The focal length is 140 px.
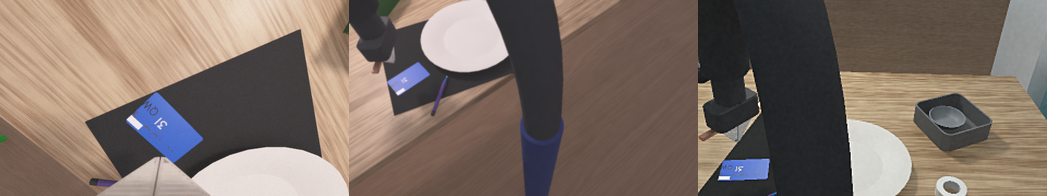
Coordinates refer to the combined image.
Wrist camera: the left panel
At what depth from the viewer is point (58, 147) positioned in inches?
7.12

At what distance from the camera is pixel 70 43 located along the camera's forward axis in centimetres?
14.8

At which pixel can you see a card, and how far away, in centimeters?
[164,128], 17.2 centimeters

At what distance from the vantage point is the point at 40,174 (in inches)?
46.21

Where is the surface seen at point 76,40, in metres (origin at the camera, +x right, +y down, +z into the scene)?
(-0.104, -0.061, 0.147)

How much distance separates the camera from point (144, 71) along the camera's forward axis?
15.7 centimetres

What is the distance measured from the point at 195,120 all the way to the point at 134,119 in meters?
0.075

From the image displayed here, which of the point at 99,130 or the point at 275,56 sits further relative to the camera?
the point at 99,130

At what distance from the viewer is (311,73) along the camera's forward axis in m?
0.160

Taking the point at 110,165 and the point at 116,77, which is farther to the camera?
the point at 110,165

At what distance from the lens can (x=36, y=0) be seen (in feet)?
0.448

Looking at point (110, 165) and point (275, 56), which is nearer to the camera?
point (275, 56)

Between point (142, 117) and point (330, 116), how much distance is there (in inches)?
9.32

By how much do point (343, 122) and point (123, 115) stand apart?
28.1cm

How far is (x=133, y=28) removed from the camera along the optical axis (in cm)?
14.5

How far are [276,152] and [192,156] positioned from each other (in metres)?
0.100

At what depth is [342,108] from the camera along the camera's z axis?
0.172 metres

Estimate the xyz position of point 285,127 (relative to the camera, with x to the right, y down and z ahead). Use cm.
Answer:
(14.1, 3.7, 17.5)
